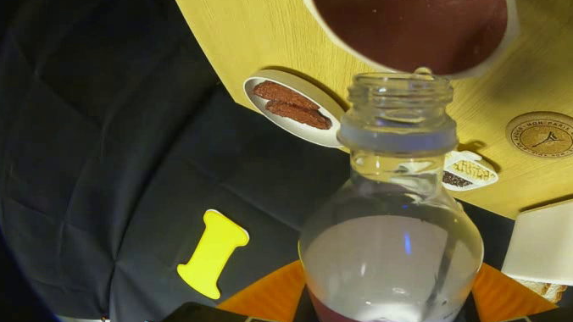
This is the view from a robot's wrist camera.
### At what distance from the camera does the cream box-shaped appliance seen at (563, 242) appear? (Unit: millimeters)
222 mm.

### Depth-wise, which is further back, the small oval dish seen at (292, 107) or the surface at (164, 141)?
The surface at (164, 141).

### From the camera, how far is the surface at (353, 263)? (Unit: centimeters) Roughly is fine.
8 cm.

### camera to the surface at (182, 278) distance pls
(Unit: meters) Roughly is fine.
0.78 m.

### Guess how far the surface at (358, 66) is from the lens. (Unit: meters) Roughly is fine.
0.28 m.

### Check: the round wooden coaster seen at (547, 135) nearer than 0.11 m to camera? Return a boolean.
False

